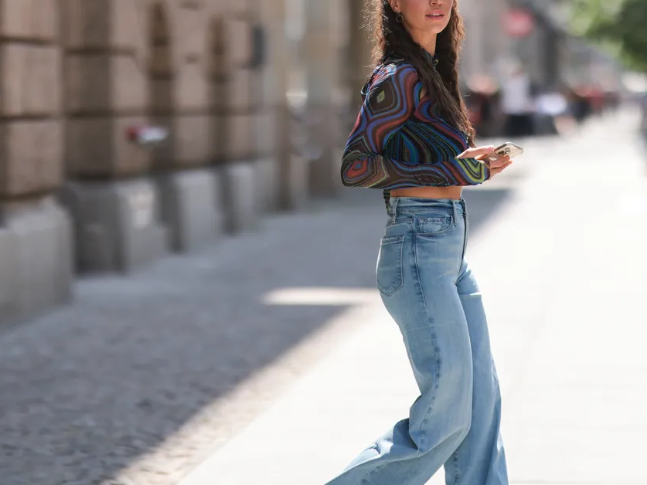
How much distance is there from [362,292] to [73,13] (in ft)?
11.5

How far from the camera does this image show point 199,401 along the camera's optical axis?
362 inches

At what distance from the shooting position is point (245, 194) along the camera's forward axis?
2025 centimetres

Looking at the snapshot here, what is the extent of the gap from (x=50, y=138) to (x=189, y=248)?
4.62m

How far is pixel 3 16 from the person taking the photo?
12340 millimetres

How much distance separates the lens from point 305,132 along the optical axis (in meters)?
26.9

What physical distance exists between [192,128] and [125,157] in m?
2.40

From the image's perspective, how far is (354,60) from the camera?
31.5 metres

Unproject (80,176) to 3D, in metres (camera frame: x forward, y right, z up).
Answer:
(15.88, -2.11, 0.57)

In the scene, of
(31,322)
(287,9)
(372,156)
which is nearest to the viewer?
(372,156)

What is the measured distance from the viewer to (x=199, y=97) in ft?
60.8

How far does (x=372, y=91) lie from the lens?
16.2ft

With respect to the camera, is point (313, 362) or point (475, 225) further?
point (475, 225)

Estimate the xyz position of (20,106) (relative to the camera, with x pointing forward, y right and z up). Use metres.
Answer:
(12.73, -2.11, 0.95)

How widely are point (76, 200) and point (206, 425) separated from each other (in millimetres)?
7292

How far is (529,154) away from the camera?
45.1 m

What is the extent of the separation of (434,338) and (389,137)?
56cm

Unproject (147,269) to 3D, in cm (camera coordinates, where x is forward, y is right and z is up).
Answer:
(1612, -156, -24)

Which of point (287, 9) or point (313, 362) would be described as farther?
point (287, 9)

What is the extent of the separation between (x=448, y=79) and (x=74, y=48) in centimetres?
1068

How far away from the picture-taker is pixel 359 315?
12747 mm

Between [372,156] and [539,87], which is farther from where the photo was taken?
[539,87]

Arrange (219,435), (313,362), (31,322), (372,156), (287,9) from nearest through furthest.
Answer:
(372,156) < (219,435) < (313,362) < (31,322) < (287,9)
